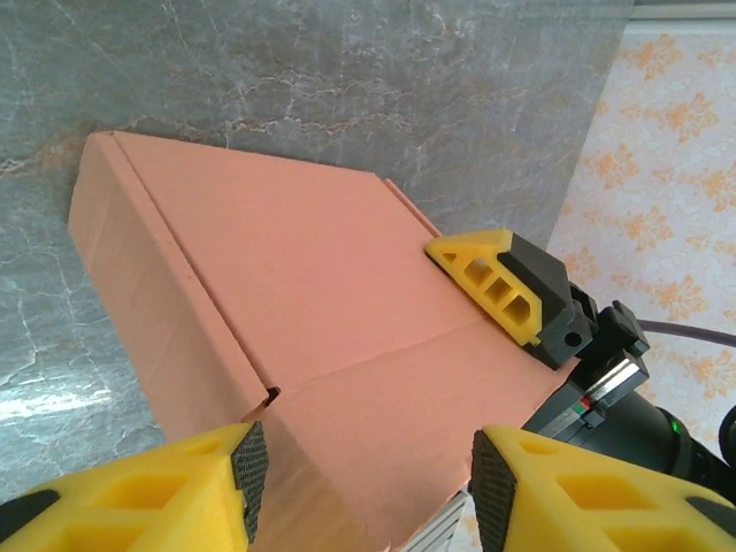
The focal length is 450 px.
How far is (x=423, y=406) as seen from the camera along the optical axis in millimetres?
126

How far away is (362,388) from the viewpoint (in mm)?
119

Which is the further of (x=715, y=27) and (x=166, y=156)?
(x=715, y=27)

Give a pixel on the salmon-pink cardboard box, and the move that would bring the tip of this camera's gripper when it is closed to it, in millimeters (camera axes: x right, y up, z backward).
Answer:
[311,288], offset (-17, 31, -47)

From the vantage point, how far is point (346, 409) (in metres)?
0.11

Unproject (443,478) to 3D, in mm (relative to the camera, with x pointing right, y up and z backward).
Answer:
(19, -49, -108)

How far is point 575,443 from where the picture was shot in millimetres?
191

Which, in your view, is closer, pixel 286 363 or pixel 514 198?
pixel 286 363

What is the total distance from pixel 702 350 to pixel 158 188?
61.2 centimetres

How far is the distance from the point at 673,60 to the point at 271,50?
0.59 meters

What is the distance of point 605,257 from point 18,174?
2.052ft

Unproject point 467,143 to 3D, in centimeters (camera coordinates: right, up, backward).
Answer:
(8.0, 10.3, -34.6)

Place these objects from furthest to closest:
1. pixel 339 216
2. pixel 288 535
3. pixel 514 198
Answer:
pixel 514 198 > pixel 339 216 > pixel 288 535

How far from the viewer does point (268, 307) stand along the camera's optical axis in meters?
0.12

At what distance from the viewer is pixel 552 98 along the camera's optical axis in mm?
443

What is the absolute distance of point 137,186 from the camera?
13.3 cm

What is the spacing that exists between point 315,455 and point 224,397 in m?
0.03

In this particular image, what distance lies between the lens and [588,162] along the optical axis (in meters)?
0.62
